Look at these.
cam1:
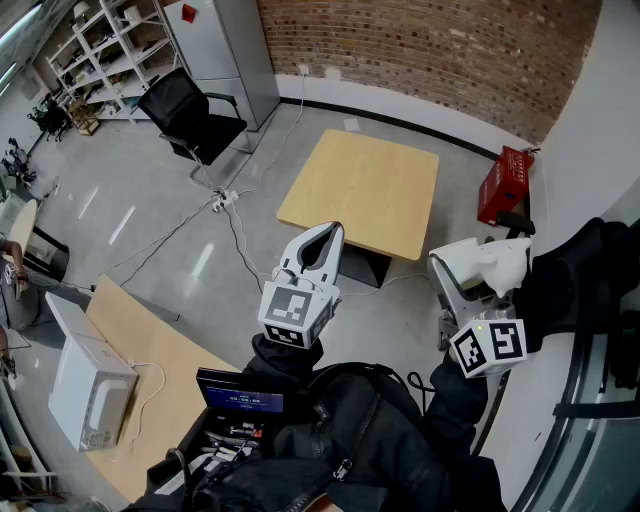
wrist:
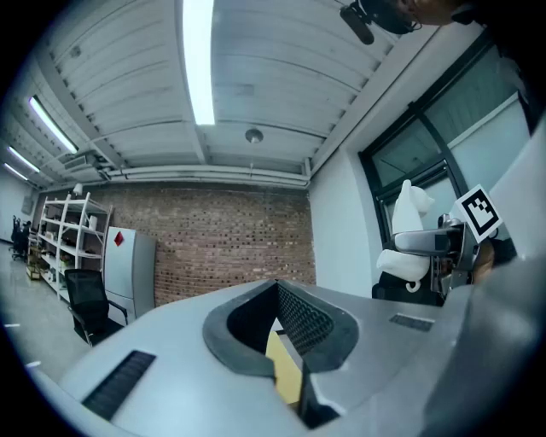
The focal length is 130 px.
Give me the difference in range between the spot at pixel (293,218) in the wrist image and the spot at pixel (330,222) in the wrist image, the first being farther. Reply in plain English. By about 0.46 m.
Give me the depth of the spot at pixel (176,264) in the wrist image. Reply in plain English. The camera is 1.58 m from the spot at pixel (176,264) in the wrist image.
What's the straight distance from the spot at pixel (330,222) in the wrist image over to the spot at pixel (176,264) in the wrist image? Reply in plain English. Straight line: 2.34 m.
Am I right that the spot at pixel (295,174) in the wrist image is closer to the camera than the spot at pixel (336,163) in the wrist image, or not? no
